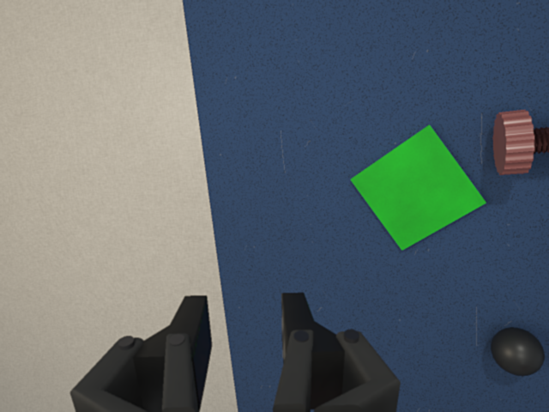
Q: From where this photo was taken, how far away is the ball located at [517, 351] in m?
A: 0.32 meters
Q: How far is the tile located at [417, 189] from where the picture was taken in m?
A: 0.34 meters
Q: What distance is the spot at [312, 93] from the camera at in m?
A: 0.36 meters
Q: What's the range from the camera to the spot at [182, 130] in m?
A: 1.30 meters
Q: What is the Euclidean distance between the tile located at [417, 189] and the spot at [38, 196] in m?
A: 1.66 meters
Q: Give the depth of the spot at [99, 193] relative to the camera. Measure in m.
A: 1.48 meters
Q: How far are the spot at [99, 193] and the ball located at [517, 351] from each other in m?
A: 1.46 meters
